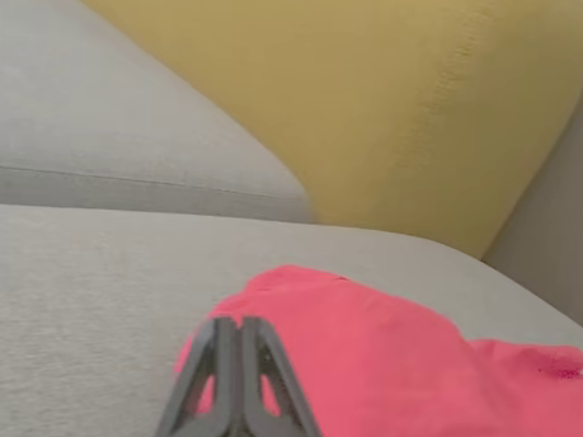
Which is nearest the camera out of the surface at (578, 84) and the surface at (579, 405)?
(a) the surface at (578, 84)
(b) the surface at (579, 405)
b
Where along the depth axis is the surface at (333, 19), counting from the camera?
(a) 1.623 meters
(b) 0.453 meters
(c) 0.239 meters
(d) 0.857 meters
d
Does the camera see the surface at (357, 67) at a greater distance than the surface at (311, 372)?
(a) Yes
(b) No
a
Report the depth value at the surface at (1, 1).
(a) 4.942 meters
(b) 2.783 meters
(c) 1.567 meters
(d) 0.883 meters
d
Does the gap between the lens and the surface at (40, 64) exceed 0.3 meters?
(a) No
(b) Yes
b
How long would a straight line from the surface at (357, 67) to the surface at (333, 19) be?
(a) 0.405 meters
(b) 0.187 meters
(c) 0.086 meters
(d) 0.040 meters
c
